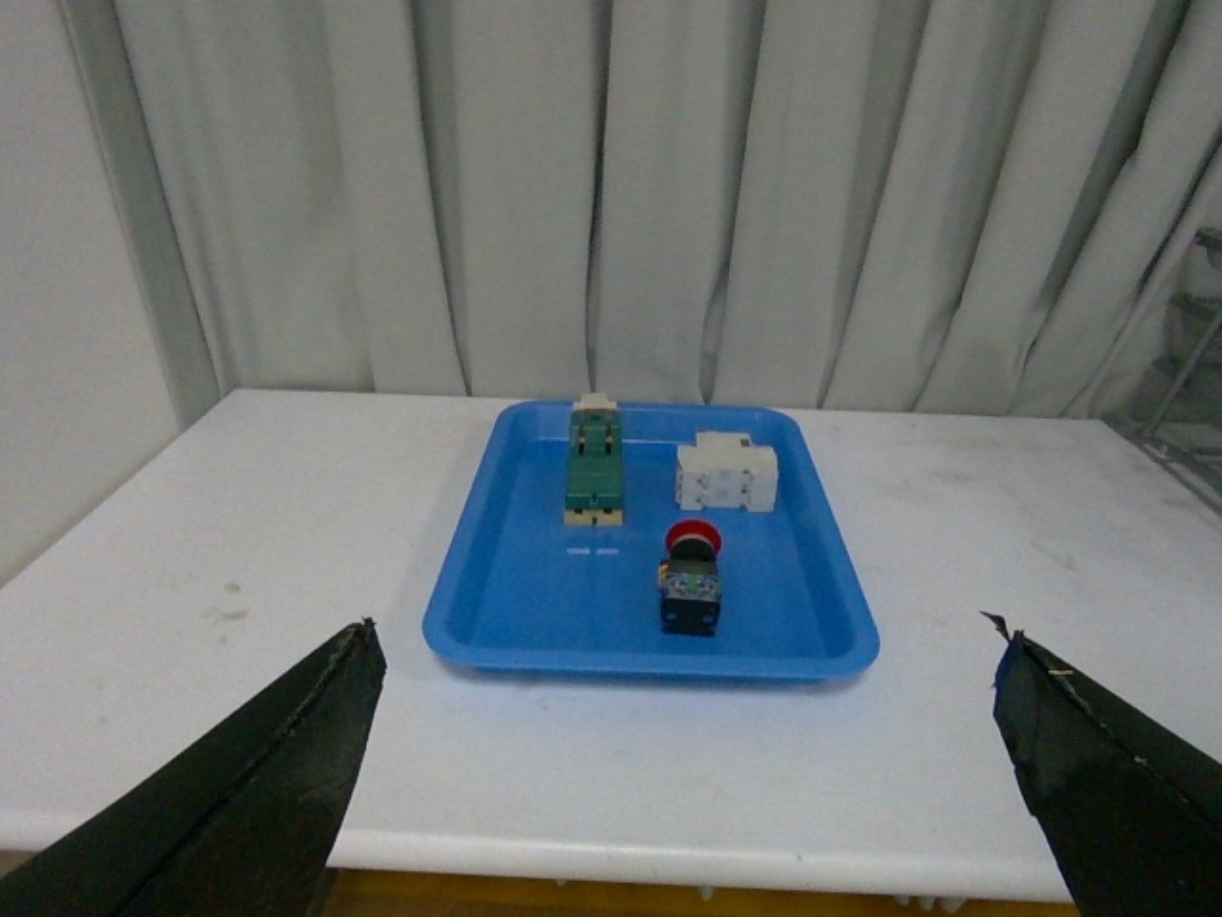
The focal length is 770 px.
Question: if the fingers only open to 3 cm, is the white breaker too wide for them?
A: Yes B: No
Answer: A

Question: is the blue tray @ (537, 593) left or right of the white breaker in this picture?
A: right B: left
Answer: B

